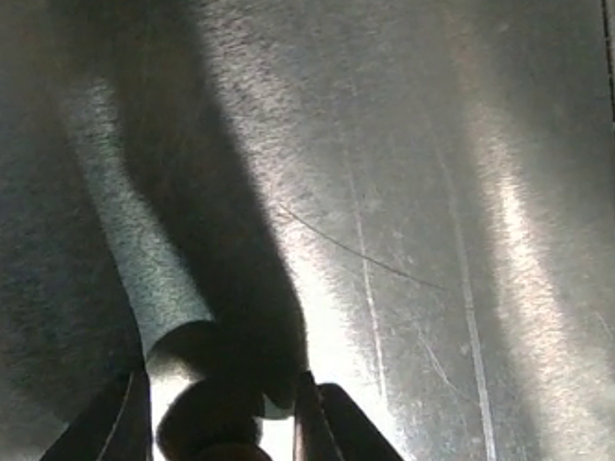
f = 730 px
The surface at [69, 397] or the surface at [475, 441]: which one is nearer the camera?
surface at [69, 397]
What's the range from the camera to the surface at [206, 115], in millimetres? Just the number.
87
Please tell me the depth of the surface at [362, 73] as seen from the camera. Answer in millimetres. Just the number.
90
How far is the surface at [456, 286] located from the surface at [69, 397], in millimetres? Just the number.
54
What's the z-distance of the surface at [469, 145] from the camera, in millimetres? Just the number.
97
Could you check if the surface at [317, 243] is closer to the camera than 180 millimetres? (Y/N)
Y
